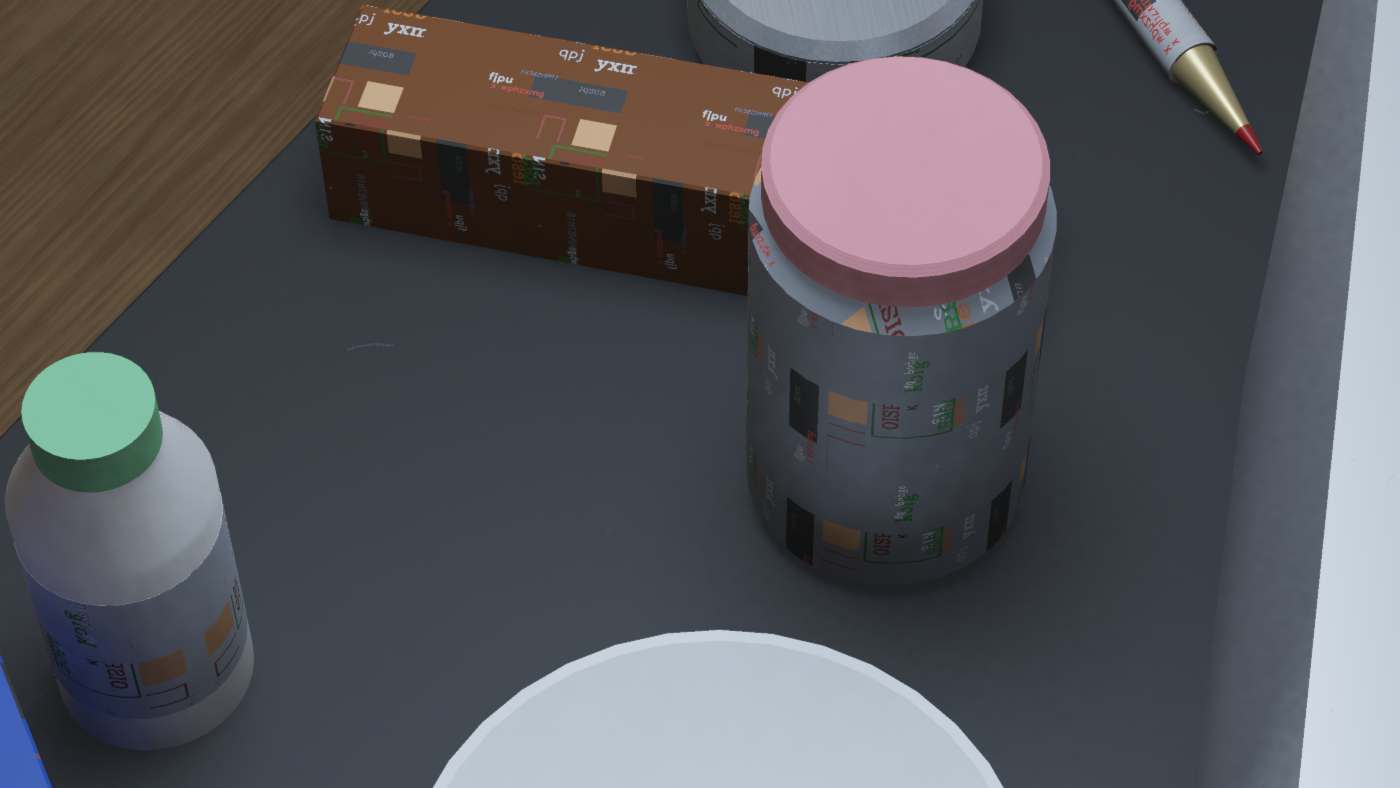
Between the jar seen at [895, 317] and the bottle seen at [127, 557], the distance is 7 inches.
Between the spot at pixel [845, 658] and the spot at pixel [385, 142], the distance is 8 inches.
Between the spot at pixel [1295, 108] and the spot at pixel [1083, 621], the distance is 7 inches.
